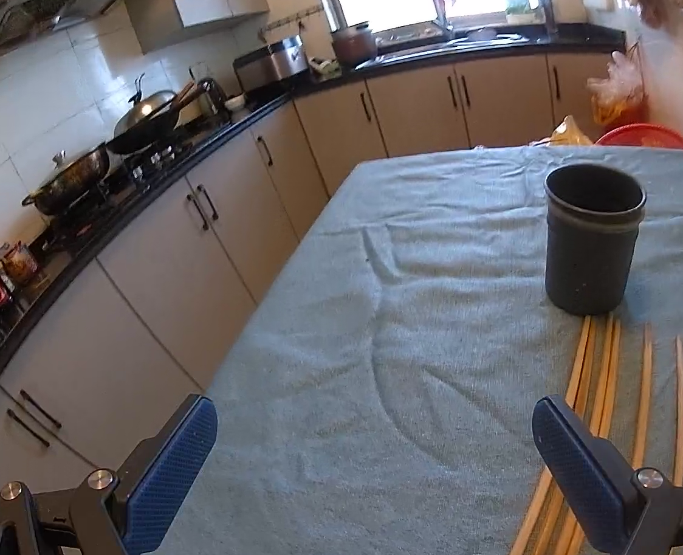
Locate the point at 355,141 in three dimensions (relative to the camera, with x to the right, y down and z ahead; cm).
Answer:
(5.3, -60.3, 158.2)

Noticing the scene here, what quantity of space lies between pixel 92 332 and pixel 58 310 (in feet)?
0.35

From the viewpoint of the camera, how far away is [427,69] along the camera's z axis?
4.152 ft

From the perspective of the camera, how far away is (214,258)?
113.9 centimetres

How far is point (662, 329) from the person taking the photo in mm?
213

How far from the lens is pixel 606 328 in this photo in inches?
9.32

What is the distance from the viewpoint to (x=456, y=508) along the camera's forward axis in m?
0.18

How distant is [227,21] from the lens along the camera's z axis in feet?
5.05

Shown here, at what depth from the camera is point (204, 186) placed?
1097 millimetres

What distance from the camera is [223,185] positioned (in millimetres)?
1174

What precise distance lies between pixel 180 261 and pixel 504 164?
34.76 inches

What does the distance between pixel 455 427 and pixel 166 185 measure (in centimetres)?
100.3

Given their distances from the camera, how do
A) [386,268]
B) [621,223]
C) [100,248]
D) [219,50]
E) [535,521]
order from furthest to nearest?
[219,50] → [100,248] → [386,268] → [621,223] → [535,521]

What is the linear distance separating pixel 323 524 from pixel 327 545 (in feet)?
0.05

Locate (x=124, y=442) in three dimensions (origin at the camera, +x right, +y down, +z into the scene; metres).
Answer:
(-0.573, 0.415, 0.783)

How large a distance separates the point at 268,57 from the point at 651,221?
1562 millimetres

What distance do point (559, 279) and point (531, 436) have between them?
0.415ft

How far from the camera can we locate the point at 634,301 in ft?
0.80

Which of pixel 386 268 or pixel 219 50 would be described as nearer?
pixel 386 268

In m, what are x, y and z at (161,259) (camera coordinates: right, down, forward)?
(-0.497, -0.051, 0.949)

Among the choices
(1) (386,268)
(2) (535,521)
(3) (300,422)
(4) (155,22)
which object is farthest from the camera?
(4) (155,22)

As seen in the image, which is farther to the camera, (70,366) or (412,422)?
(70,366)

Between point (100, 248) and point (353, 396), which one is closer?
point (353, 396)
